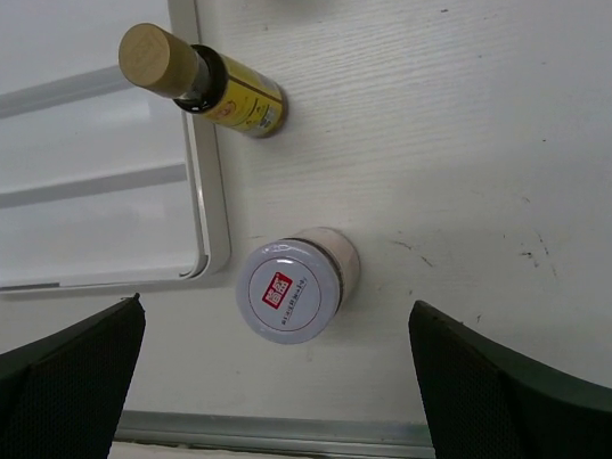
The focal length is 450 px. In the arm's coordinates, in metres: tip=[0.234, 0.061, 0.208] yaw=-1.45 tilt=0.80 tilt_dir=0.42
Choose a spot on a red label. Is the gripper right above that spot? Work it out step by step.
Red label: at (279, 285)
Spot straight below the gripper: (363, 247)
Gap right in the picture: about -0.034 m
Gap up in the picture: about -0.014 m
Picture right, in the arm's axes = (cos(yaw), sin(yaw)) = (cos(-1.45), sin(-1.45)) = (0.121, -0.993)
Picture up, in the arm's axes = (-sin(yaw), cos(yaw)) = (0.993, 0.121)
Move = gap right * picture right + gap up * picture up = -0.034 * (0.121, -0.993) + (-0.014) * (0.993, 0.121) = (-0.018, 0.032) m
New position = tip + move = (0.234, 0.061) + (-0.018, 0.032) = (0.216, 0.093) m
Length of the move = sqrt((-0.018)^2 + 0.032^2) = 0.037 m
Lined up (within 0.02 m)? 0.037 >= 0.02, so no
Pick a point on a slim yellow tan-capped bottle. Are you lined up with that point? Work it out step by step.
Slim yellow tan-capped bottle: at (211, 85)
Spot straight below the gripper: (363, 247)
Gap right in the picture: about -0.066 m
Gap up in the picture: about 0.095 m
Picture right, in the arm's axes = (cos(yaw), sin(yaw)) = (cos(-1.45), sin(-1.45)) = (0.121, -0.993)
Picture up, in the arm's axes = (-sin(yaw), cos(yaw)) = (0.993, 0.121)
Move = gap right * picture right + gap up * picture up = -0.066 * (0.121, -0.993) + 0.095 * (0.993, 0.121) = (0.086, 0.077) m
New position = tip + move = (0.234, 0.061) + (0.086, 0.077) = (0.320, 0.138) m
Length of the move = sqrt(0.086^2 + 0.077^2) = 0.115 m
Lined up (within 0.02 m)? 0.115 >= 0.02, so no
